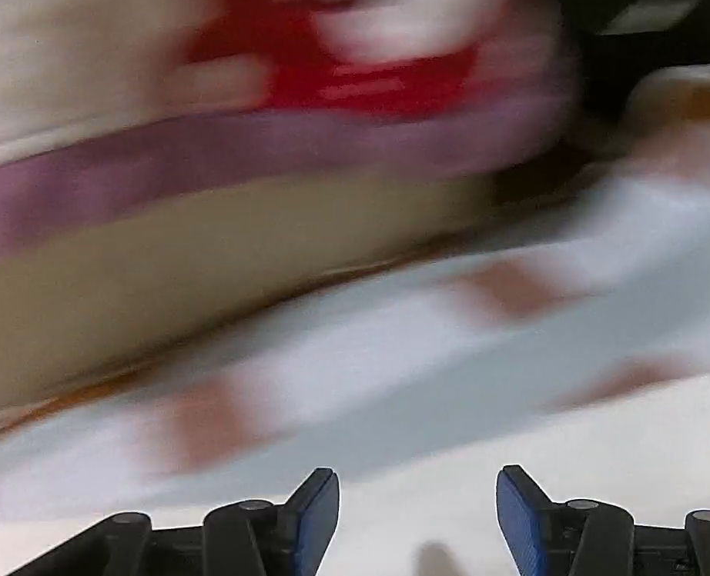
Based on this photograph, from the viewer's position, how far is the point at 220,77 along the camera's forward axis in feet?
1.03

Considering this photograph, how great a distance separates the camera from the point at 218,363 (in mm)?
332

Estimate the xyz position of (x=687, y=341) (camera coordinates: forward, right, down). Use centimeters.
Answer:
(27.7, 18.2, 2.6)

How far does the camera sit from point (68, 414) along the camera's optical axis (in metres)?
0.32

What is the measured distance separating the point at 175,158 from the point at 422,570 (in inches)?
9.83

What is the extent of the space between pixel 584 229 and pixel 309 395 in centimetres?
23.1

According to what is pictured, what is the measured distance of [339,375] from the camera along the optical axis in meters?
0.30

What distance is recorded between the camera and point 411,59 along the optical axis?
32.3 cm

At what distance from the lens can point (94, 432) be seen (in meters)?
0.30

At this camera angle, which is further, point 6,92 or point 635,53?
point 635,53

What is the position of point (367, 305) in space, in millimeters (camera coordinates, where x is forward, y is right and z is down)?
(353, 8, 11)

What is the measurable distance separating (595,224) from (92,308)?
0.36 metres

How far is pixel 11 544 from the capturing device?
0.24 meters

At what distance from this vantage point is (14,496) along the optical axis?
26.7 cm

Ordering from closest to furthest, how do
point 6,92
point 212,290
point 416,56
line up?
point 6,92 → point 416,56 → point 212,290

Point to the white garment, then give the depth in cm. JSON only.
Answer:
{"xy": [577, 479], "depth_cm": 22.2}

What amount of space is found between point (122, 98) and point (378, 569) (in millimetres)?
258

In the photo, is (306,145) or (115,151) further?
(306,145)
